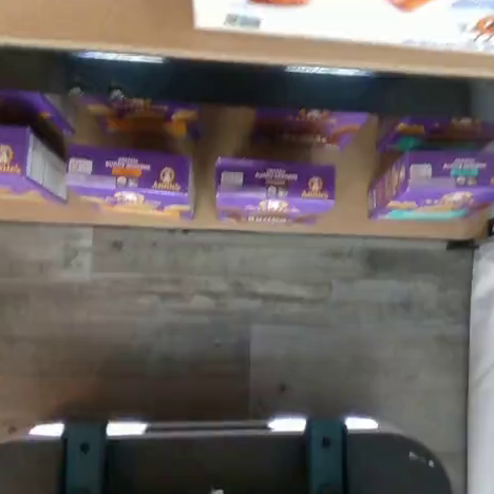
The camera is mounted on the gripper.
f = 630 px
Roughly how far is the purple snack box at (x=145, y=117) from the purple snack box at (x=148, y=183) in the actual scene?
Approx. 157 mm.

